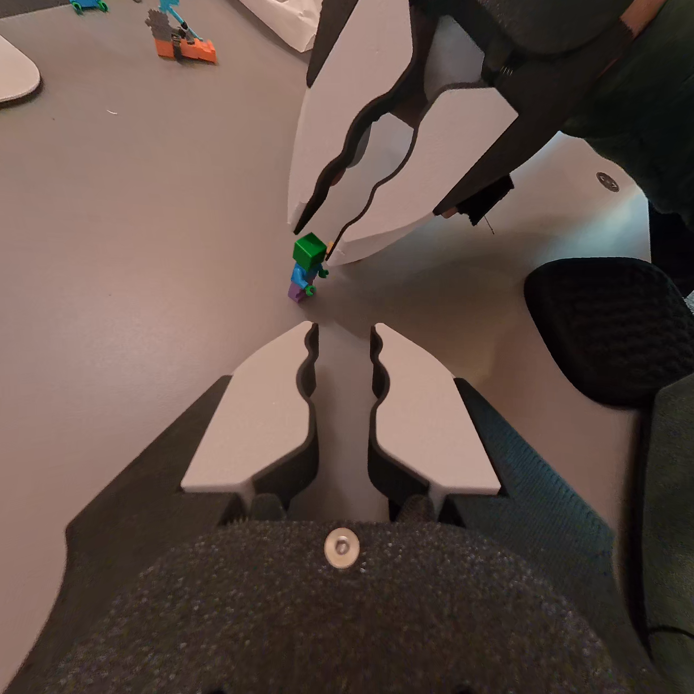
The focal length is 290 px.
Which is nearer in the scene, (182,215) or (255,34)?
(182,215)

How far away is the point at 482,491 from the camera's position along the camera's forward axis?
0.062 m

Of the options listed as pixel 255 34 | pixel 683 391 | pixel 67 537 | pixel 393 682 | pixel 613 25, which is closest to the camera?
pixel 393 682

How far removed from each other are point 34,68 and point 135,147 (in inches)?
3.21

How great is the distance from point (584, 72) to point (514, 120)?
22 millimetres

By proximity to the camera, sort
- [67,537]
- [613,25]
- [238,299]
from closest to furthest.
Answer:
[613,25] → [67,537] → [238,299]

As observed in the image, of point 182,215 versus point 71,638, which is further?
point 182,215

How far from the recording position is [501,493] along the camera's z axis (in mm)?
62

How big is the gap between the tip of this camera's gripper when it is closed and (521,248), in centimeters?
21.7

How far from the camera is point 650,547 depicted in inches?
6.03

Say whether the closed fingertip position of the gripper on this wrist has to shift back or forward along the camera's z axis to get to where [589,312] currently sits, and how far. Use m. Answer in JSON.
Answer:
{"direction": "forward", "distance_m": 0.081}

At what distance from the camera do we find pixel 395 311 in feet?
0.648

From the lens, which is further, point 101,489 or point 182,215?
point 182,215

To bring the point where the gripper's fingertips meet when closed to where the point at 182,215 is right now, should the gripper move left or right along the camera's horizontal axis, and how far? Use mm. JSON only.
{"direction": "left", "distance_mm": 101}

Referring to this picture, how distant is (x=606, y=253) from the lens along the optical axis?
0.993 feet

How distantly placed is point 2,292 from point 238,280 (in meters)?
0.104

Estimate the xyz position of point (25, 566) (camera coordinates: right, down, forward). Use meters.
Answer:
(-0.115, 0.079, 0.104)

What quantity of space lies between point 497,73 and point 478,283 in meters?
0.148

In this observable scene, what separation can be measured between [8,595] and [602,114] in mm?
355

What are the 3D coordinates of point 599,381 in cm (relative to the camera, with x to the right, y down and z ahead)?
(17.8, 2.4, 20.5)

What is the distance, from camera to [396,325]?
193 millimetres

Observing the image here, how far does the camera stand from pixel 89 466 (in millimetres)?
120

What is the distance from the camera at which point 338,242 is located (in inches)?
5.37

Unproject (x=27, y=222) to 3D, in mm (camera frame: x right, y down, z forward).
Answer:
(-167, -65, 153)

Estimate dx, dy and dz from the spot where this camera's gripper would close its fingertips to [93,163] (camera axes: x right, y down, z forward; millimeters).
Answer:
(-154, -103, 34)

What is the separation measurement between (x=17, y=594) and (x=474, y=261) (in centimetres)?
30.4

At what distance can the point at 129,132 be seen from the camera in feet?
0.640
